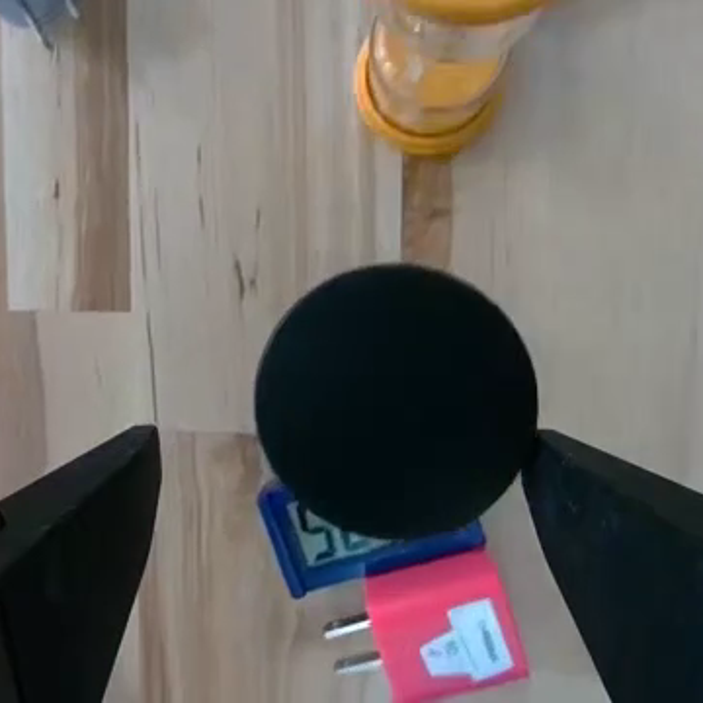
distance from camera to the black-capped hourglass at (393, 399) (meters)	0.101
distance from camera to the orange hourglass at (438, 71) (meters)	0.137
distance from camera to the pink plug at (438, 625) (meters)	0.173
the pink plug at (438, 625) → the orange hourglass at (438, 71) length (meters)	0.141
